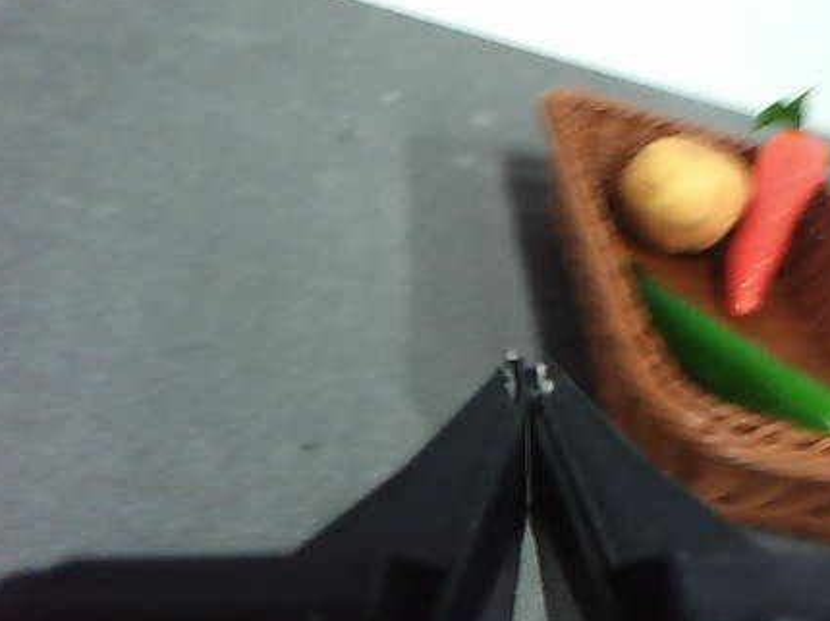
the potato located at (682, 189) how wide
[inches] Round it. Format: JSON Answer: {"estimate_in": 3}
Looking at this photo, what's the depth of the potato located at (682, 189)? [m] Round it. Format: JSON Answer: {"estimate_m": 0.46}
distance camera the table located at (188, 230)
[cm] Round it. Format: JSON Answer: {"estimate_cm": 38}
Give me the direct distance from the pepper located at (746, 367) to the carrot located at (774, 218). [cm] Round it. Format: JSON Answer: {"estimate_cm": 14}
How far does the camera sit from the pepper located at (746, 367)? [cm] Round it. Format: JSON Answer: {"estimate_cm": 37}
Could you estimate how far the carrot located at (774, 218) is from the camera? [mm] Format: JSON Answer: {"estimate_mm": 488}
